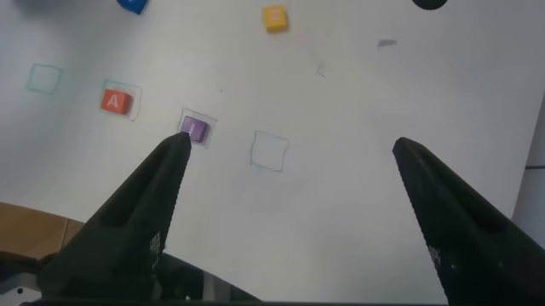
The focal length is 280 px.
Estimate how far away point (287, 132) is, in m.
0.40
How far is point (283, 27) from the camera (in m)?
0.40
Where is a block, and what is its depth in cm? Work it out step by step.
Location: (275, 17)
Endpoints: (263, 19), (286, 17)
Apparent size = √((286 - 263)² + (19 - 17)²) = 23 px
Physical size ≈ 3.2 cm
Depth = focal length × physical size / apparent size = 280 × 3.2 / 23 = 39.0 cm
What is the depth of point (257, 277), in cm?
39.1
